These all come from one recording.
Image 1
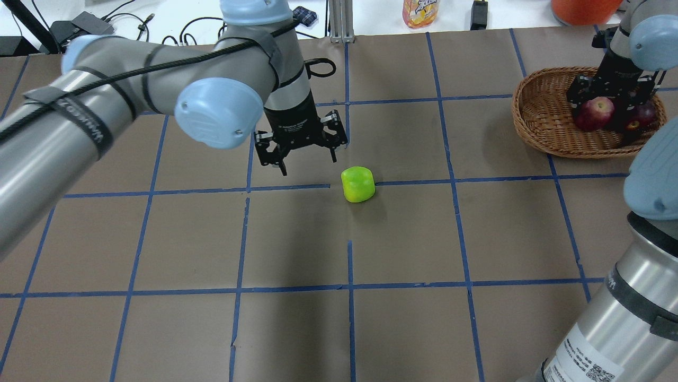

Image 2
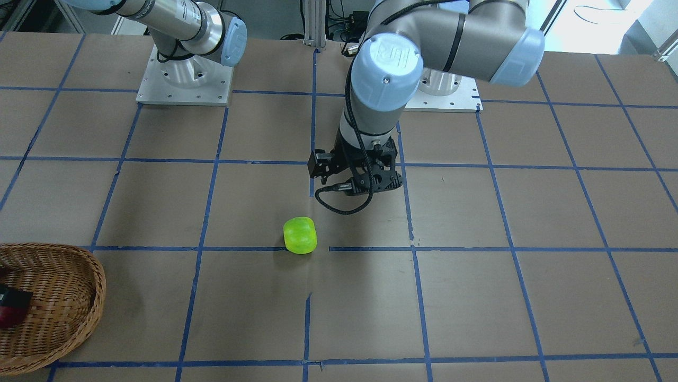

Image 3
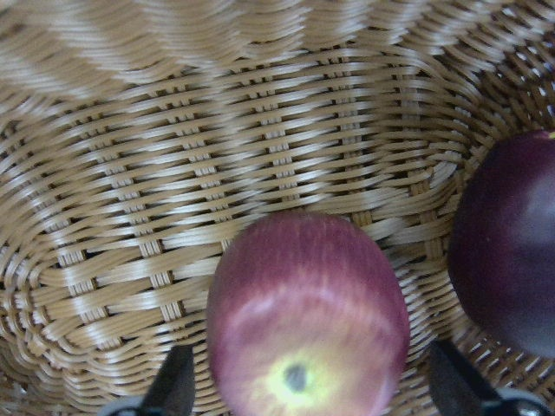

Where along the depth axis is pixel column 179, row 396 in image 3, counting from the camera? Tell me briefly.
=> Around 12.6 cm.
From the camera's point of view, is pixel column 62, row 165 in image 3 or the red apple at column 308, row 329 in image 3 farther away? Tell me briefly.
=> Pixel column 62, row 165 in image 3.
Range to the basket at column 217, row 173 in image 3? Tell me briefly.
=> The depth is 16.9 cm.
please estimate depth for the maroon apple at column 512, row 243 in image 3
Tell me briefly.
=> Maybe 13.5 cm.
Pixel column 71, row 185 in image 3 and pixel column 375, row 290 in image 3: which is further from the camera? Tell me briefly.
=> Pixel column 71, row 185 in image 3, it's more distant.
